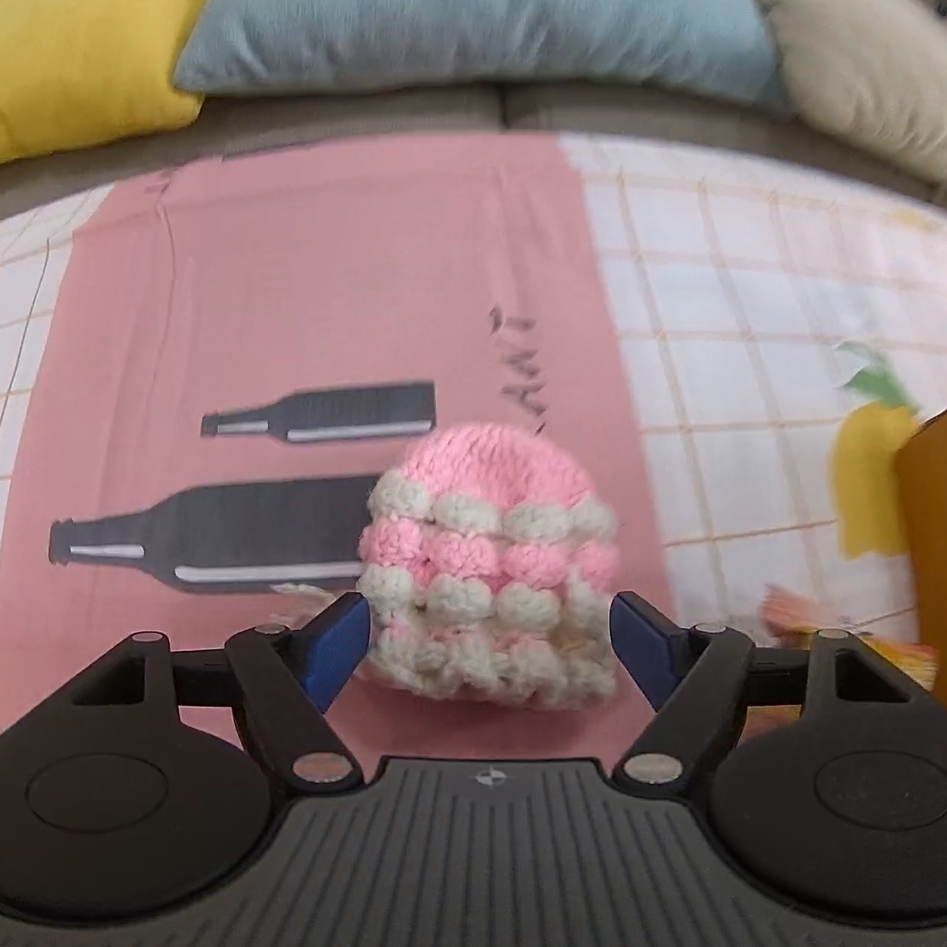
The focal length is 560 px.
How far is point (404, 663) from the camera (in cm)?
15.3
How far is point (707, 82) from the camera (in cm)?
31.1
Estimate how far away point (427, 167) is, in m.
0.276
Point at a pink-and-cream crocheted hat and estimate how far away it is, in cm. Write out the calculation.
Location: (489, 553)
Endpoints: (365, 563), (617, 567)
Span in pixels = sqrt((617 - 365)**2 + (567 - 563)**2) = 252 px
Physical span ~ 8.0 cm
Depth = focal length * physical span / span in pixels = 560 * 8.0 / 252 = 17.8 cm
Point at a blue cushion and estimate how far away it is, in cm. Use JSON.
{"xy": [275, 29], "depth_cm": 24.7}
